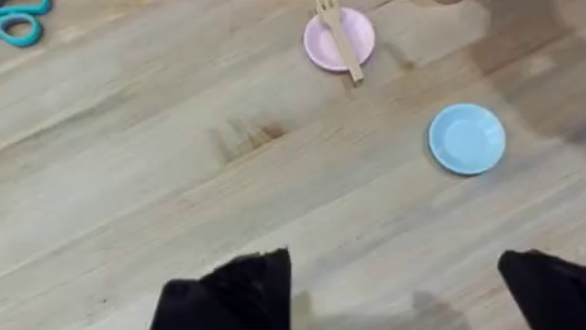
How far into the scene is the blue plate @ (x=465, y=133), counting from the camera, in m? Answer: 0.492
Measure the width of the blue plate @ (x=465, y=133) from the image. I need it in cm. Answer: 7.9
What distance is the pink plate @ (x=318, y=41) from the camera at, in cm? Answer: 52.4
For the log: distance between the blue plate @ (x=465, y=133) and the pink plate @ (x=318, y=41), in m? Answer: 0.193
